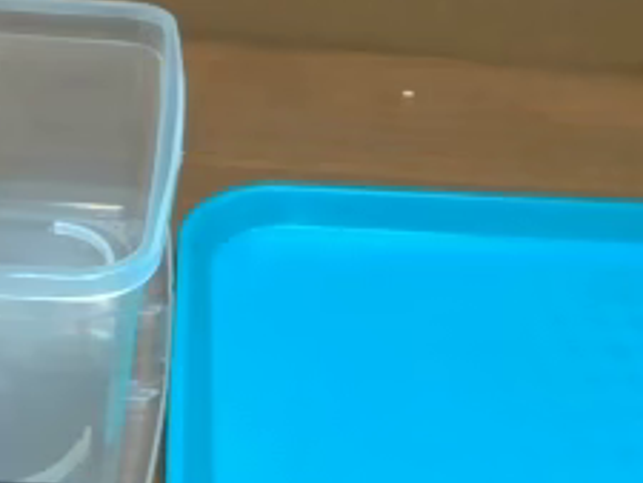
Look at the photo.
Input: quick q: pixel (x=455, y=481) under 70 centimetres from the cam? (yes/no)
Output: yes
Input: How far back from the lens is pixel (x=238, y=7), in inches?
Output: 23.6 inches
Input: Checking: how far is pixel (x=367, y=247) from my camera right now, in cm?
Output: 42.8 centimetres
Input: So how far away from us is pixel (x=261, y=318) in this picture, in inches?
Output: 14.8 inches
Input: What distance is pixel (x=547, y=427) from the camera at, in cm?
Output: 34.9 centimetres
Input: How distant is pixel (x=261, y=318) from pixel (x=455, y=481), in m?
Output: 0.100 metres
